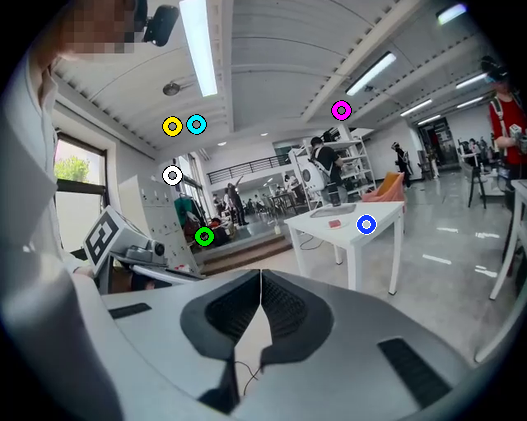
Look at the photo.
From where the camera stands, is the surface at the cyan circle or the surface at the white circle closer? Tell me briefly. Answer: The surface at the cyan circle is closest.
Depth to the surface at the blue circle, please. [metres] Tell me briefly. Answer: Depth: 0.52 metres.
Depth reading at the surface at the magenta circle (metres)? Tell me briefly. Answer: The depth is 2.68 metres.
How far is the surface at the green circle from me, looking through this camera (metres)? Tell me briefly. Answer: Looks like 3.08 metres.
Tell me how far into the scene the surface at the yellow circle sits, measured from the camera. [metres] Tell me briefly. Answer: It's roughly 1.88 metres from the lens.
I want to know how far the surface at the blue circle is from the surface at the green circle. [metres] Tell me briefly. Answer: Close to 3.39 metres.
